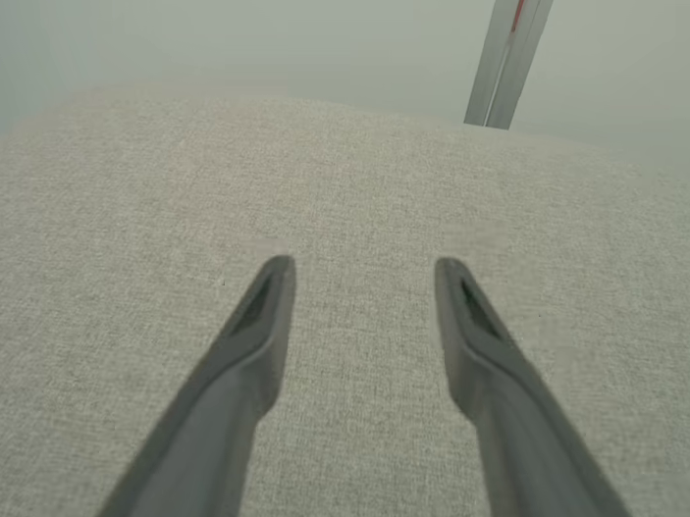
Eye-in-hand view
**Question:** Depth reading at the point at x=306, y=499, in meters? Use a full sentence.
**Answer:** The distance between the camera and the point at x=306, y=499 comes out to 0.17 m.

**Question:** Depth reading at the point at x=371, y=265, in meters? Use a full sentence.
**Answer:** The distance between the camera and the point at x=371, y=265 comes out to 0.25 m.

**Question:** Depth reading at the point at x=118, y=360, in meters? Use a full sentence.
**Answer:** The distance between the camera and the point at x=118, y=360 comes out to 0.20 m.

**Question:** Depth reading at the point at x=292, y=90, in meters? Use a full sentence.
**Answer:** The distance between the camera and the point at x=292, y=90 comes out to 0.75 m.

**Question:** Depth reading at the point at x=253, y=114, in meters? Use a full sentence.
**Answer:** The distance between the camera and the point at x=253, y=114 comes out to 0.40 m.

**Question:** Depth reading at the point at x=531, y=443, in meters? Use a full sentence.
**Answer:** The distance between the camera and the point at x=531, y=443 comes out to 0.07 m.

